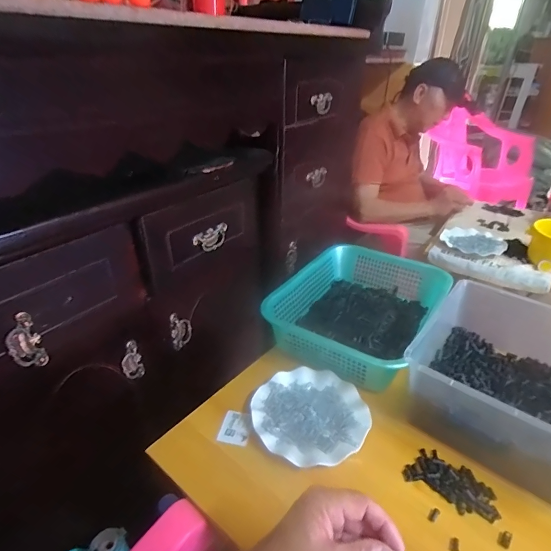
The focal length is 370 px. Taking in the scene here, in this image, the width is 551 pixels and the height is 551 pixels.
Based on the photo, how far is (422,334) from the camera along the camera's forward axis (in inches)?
22.34

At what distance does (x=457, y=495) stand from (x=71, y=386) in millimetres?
600

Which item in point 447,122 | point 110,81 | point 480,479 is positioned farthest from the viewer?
point 447,122

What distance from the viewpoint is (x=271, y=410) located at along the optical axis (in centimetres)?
59.5

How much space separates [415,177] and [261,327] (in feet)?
3.121

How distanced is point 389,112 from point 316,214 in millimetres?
644

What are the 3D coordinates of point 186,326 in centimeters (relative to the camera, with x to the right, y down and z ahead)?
(-18.5, 10.6, 75.8)

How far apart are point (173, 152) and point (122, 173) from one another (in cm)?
11.2

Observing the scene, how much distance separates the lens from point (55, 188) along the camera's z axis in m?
0.474

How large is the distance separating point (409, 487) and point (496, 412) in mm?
160

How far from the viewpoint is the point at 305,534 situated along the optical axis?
0.303m

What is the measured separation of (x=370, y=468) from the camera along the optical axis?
526mm

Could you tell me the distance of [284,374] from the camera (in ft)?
2.201

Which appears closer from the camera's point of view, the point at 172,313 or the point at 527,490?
the point at 527,490

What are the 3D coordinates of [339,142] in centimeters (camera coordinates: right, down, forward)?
(16.7, -34.9, 95.9)

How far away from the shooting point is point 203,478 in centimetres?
51.8

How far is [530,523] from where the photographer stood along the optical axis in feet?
1.548

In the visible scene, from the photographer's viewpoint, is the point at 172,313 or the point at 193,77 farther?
the point at 172,313

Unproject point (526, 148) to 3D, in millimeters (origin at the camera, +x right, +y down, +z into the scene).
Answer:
(1467, -739, 2132)

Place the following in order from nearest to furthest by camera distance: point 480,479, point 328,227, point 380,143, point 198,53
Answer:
point 480,479, point 198,53, point 328,227, point 380,143

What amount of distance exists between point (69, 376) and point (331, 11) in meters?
1.032

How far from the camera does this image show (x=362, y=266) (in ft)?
3.097

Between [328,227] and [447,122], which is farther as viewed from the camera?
[447,122]
